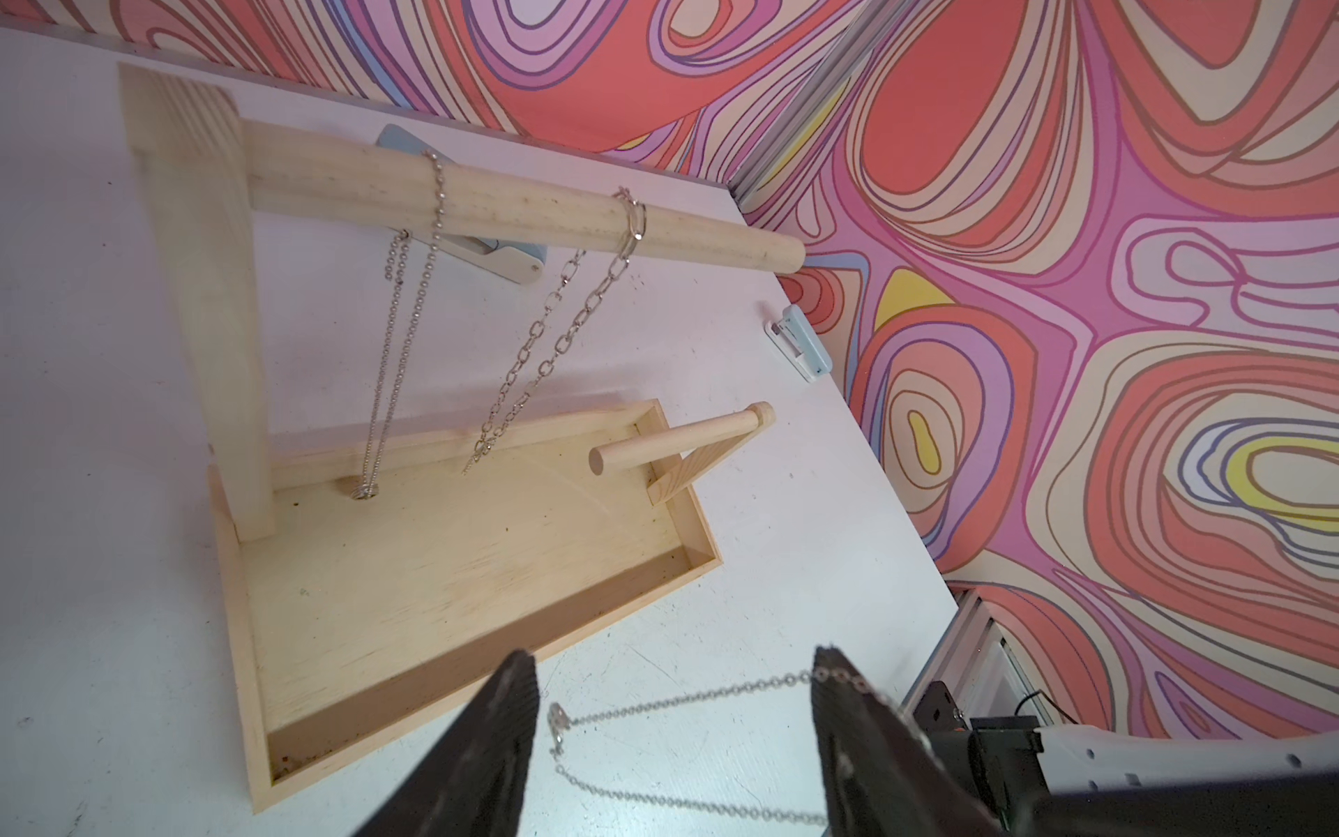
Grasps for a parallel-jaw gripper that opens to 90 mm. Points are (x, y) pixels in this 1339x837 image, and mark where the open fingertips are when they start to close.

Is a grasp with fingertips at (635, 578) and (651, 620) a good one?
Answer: Yes

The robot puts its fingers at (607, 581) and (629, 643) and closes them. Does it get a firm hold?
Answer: Yes

